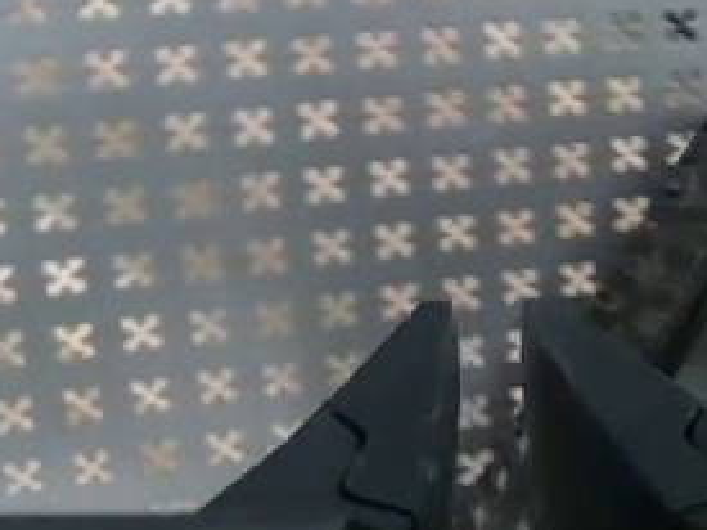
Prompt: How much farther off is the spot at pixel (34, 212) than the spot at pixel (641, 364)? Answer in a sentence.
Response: Along the viewing axis, the spot at pixel (34, 212) lies beyond the spot at pixel (641, 364) by 199 mm.

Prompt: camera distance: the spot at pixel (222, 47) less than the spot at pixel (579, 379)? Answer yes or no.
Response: No

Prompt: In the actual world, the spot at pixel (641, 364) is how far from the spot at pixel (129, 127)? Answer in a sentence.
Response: Measured point to point, the spot at pixel (641, 364) and the spot at pixel (129, 127) are 229 mm apart.

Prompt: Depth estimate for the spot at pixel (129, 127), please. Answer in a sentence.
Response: The camera's distance to the spot at pixel (129, 127) comes out to 282 mm.

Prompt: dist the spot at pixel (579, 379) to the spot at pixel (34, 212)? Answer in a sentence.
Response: Taking depth into account, the spot at pixel (579, 379) and the spot at pixel (34, 212) are 239 mm apart.

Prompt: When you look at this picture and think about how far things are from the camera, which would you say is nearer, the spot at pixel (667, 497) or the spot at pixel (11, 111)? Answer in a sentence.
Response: Of the spot at pixel (667, 497) and the spot at pixel (11, 111), the lower depth value goes to the spot at pixel (667, 497).

